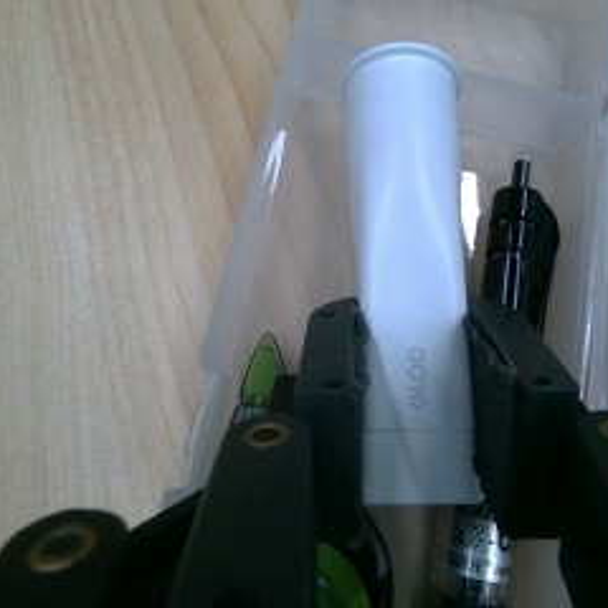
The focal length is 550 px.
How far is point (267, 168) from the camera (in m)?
0.131
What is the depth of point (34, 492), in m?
0.108
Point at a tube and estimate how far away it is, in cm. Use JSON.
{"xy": [406, 239], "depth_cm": 8.9}
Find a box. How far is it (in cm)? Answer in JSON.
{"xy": [252, 239], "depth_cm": 12.6}
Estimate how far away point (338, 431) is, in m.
0.070
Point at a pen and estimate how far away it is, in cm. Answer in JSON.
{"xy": [518, 239], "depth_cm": 11.3}
